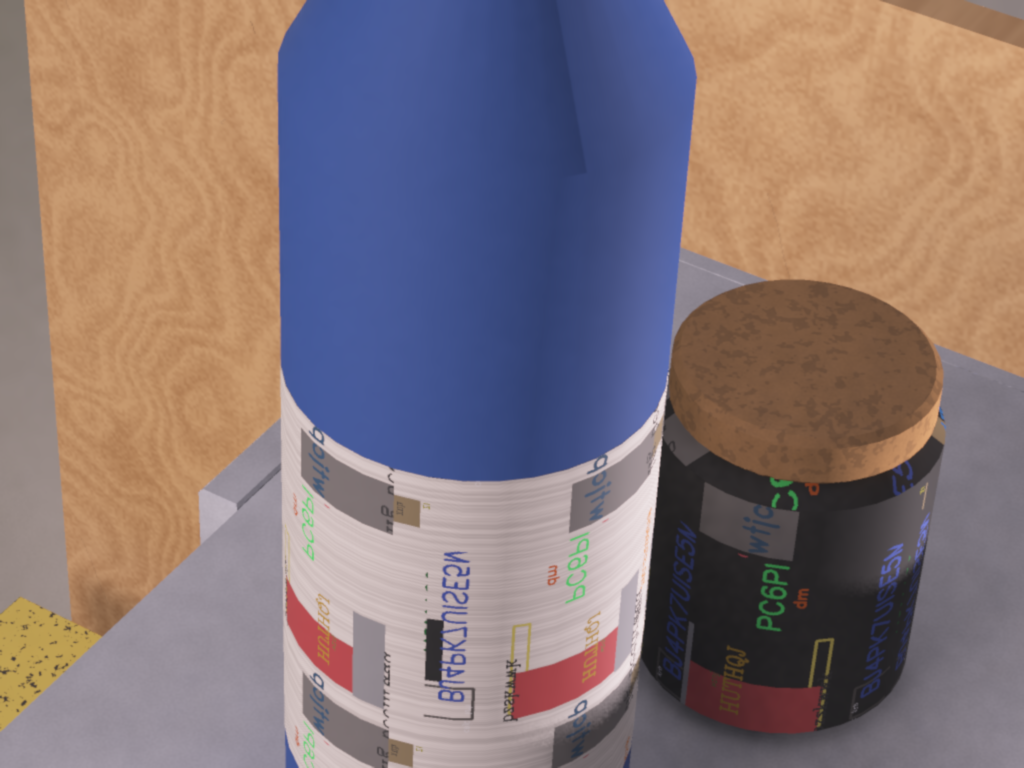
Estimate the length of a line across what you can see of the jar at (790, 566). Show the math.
Real span ≈ 12.1 cm
Edges: (774, 732), (818, 281)
Apparent span = √((818 - 774)² + (732 - 281)²) = 453 px
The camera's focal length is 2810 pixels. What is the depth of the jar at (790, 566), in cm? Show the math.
Distance = focal length · real span / apparent span = 2810 · 12.1 / 453 = 75.1 cm
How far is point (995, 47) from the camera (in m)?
1.098
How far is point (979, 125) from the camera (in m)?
1.121
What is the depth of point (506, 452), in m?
0.600
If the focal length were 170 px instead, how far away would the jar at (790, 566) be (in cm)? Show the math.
Distance = focal length · real span / apparent span = 170 · 12.1 / 453 = 4.5 cm
